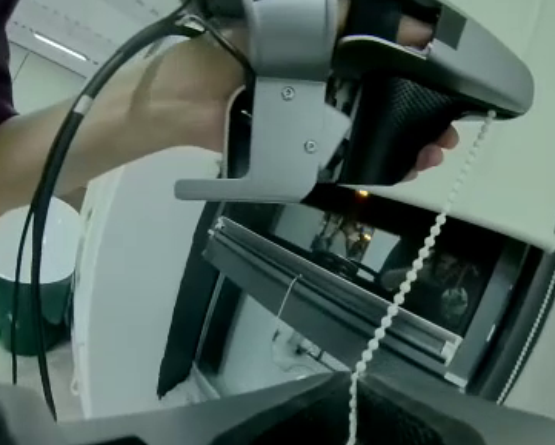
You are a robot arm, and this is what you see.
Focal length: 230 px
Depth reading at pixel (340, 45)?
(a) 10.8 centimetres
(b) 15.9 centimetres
(a) 10.8 centimetres

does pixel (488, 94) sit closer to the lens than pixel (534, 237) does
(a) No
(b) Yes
(b) Yes

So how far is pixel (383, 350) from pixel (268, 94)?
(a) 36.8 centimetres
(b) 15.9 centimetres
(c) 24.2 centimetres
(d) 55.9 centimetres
(a) 36.8 centimetres

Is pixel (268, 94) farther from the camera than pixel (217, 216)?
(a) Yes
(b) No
(b) No

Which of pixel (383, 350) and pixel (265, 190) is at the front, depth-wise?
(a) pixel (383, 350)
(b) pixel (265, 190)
(b) pixel (265, 190)

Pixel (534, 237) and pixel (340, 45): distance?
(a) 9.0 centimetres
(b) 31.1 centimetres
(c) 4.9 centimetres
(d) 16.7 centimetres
(b) 31.1 centimetres

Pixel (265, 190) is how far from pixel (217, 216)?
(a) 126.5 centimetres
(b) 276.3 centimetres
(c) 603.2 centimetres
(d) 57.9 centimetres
(d) 57.9 centimetres

